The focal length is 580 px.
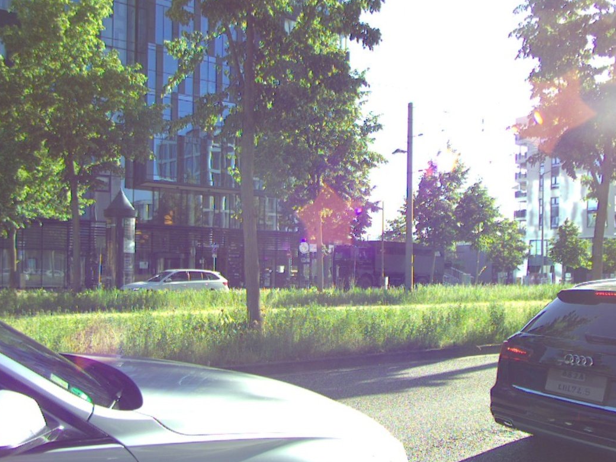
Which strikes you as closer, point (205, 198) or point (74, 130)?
point (74, 130)

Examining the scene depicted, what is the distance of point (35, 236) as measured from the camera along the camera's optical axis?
1612 inches

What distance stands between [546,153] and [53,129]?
15.2 metres

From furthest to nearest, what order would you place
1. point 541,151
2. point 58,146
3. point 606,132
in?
point 58,146, point 541,151, point 606,132

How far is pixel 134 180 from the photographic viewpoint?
45.3 metres

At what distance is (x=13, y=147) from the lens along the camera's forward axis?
55.3 ft

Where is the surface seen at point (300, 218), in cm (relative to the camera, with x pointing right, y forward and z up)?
(-54, 3690, 73)

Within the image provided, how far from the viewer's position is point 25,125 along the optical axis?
56.2 ft

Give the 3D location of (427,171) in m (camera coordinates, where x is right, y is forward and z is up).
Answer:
(8.88, 45.84, 4.28)

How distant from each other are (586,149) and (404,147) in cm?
1194

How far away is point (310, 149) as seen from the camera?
2325 cm

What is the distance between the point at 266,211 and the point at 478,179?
31.0 metres

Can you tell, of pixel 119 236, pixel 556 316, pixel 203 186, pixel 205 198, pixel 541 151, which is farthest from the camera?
pixel 205 198

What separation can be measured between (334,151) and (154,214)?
120 feet

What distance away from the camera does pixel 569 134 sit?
14149 millimetres

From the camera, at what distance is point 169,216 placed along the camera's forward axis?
5005 cm

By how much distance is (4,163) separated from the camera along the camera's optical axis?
1670 cm

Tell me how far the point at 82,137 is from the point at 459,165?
34.2m

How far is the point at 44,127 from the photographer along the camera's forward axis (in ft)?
64.3

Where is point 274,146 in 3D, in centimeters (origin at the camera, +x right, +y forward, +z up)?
(-127, 2153, 296)

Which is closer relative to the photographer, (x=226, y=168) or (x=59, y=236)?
(x=226, y=168)

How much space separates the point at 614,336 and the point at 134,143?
16.8m

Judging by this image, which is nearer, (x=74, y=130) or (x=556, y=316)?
(x=556, y=316)
